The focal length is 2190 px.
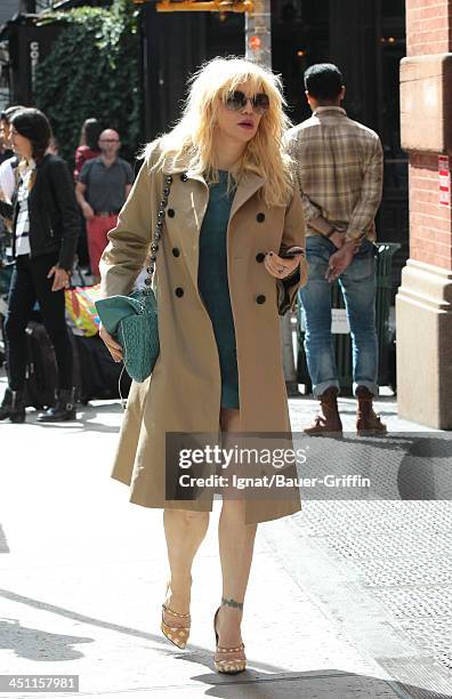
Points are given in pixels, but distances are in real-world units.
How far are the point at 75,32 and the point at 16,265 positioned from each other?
54.3 ft

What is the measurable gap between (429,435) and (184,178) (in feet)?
18.3

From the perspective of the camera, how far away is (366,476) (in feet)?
35.5

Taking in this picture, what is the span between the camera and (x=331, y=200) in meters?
12.1

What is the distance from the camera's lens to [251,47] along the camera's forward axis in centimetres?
1466

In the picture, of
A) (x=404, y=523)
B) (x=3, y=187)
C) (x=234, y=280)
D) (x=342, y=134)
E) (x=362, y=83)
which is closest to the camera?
(x=234, y=280)

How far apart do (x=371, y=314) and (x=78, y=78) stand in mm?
17550

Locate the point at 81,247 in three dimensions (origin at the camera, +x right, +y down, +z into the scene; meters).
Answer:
(-1.64, -1.16, 24.88)

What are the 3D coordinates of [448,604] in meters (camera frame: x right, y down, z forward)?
(0.80, 0.91, 7.86)

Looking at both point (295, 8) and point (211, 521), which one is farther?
point (295, 8)

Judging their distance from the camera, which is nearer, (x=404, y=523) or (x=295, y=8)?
(x=404, y=523)

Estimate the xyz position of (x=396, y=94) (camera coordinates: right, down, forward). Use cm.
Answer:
(188, -281, 2413)

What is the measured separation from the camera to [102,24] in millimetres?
28848

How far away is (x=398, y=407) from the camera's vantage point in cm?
1330

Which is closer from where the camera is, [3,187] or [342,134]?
[342,134]

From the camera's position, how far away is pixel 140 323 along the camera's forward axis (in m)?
6.83

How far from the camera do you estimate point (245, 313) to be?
22.4 ft

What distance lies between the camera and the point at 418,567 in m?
8.59

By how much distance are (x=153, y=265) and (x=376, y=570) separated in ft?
6.60

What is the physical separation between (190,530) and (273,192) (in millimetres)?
1111

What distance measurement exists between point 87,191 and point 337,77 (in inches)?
434

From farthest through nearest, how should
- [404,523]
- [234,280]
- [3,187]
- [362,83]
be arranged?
[362,83] → [3,187] → [404,523] → [234,280]

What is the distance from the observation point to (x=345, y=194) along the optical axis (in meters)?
12.1
